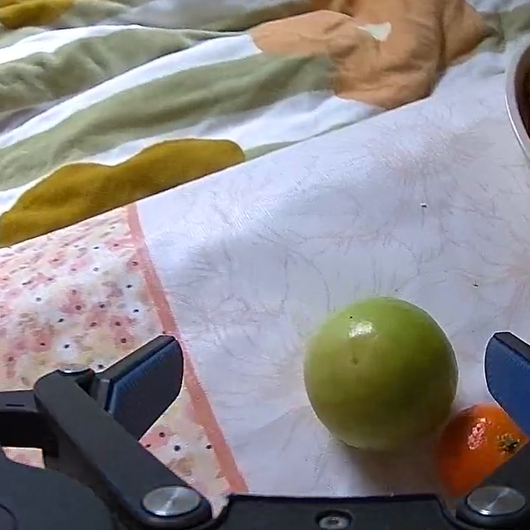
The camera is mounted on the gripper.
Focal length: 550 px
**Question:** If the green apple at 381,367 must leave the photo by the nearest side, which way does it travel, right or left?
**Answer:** Right.

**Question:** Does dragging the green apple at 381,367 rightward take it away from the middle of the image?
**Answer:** Yes.

